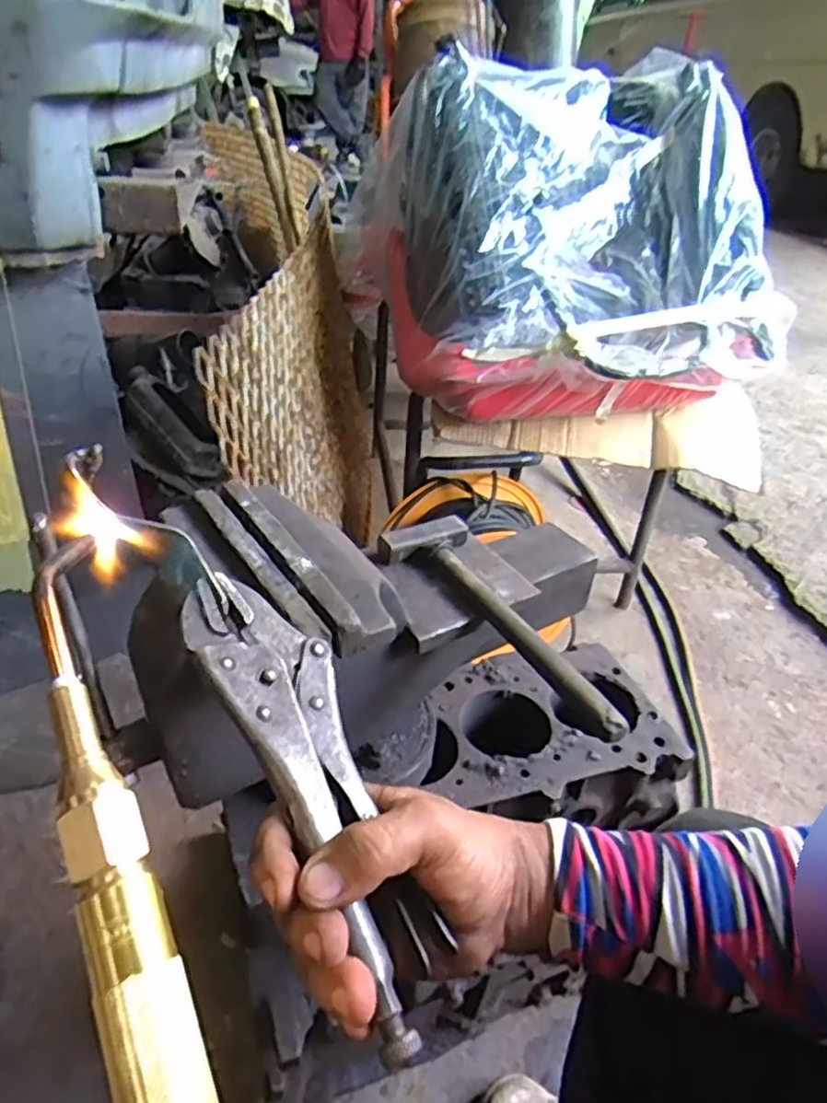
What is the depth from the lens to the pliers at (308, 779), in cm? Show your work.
Edges: (198, 580), (421, 1047)
Actual size parallel to the image plane ≈ 23.3 cm
Size in pixels = √((421 − 198)² + (1047 − 580)²) = 518 px
Focal length ≈ 690 px
Distance = focal length × actual size ÷ size in pixels = 690 × 23.3 ÷ 518 = 31.0 cm
